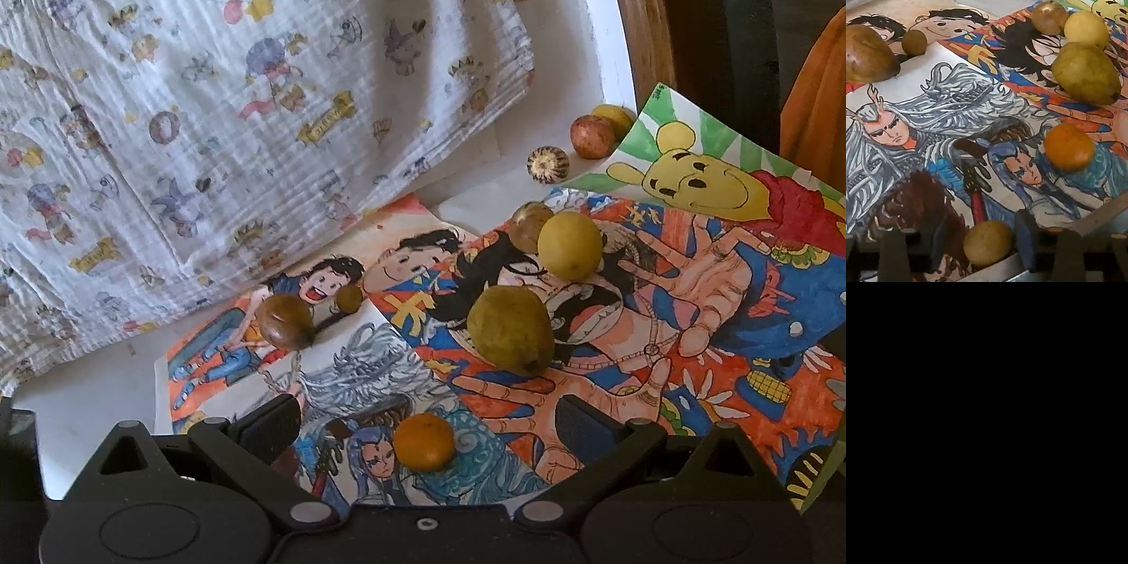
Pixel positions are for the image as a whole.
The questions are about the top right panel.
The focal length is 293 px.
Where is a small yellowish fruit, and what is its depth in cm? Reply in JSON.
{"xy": [988, 242], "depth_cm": 14.6}
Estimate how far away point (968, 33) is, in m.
0.33
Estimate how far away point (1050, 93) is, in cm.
27.1
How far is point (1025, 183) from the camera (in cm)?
19.5
